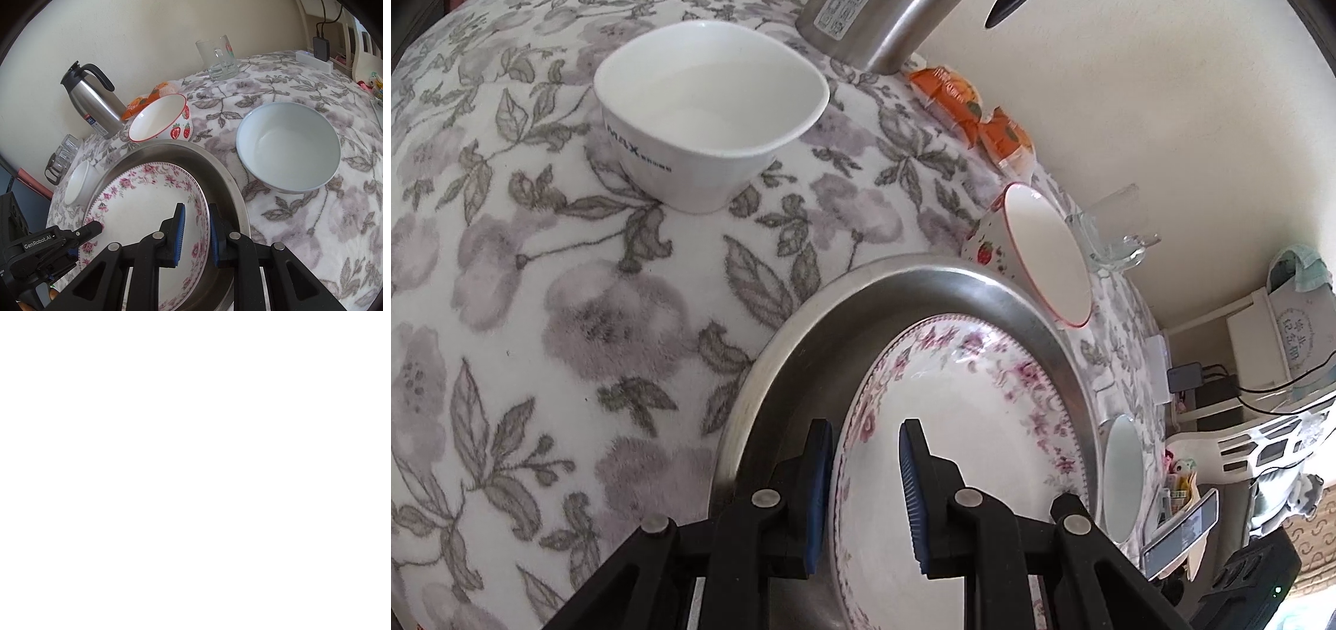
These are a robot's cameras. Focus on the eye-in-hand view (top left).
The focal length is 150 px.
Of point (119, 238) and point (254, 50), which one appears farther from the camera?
point (254, 50)

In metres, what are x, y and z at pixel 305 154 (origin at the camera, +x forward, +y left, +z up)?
(0.133, -0.128, 0.016)

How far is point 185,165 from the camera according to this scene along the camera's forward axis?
160 mm

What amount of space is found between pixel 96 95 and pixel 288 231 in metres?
0.51

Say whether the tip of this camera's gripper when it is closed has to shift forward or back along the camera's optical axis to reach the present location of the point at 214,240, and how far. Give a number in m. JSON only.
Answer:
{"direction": "back", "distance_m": 0.055}

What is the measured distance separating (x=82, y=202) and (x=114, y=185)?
0.15m

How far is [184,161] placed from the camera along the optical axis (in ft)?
0.53

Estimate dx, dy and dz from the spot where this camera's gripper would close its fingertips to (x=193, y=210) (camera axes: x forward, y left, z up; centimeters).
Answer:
(0.1, 0.1, -0.1)

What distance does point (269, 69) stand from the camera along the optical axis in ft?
0.91

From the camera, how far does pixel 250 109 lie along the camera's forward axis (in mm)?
228

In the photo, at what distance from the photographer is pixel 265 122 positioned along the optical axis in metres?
0.16

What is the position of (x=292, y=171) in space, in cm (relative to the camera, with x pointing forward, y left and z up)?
(13.7, -10.9, -0.3)

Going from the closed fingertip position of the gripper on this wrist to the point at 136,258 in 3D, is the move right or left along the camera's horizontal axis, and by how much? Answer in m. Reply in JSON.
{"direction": "left", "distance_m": 0.027}

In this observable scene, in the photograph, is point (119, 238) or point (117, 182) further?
point (117, 182)

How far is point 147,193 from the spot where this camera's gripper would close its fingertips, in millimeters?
71

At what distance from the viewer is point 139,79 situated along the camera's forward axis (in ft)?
1.44

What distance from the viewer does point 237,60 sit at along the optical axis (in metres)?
0.36

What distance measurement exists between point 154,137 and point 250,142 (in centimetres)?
12.4

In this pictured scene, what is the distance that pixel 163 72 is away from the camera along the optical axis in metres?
0.43

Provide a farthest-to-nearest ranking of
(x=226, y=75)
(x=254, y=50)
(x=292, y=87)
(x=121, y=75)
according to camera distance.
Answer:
(x=121, y=75)
(x=254, y=50)
(x=226, y=75)
(x=292, y=87)

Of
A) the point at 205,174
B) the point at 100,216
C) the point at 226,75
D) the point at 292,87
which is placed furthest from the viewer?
the point at 226,75

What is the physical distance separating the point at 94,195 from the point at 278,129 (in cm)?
27.6

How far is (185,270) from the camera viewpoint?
0.340 feet

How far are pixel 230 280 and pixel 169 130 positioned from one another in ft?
0.61

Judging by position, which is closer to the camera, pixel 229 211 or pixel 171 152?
pixel 229 211

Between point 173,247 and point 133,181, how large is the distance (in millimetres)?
133

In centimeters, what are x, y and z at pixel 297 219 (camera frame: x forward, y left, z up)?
(12.2, -11.0, -5.4)
